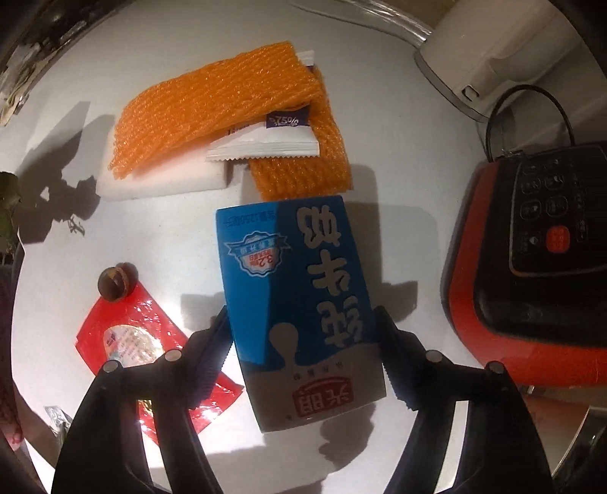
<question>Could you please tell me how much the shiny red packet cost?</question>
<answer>Sorry, I can't tell its price.</answer>
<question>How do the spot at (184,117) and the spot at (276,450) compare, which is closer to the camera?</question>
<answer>spot at (184,117)</answer>
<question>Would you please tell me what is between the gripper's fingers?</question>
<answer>A blue and white milk carton is between the gripper's fingers.</answer>
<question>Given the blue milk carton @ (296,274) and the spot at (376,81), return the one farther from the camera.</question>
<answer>spot at (376,81)</answer>
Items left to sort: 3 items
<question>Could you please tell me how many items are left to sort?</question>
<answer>3 items</answer>
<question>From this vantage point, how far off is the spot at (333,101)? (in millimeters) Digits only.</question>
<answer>171</answer>
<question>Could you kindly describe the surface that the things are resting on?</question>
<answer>They are resting on a plain, pale white surface.</answer>
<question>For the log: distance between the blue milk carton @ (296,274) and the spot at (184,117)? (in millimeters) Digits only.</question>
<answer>104</answer>
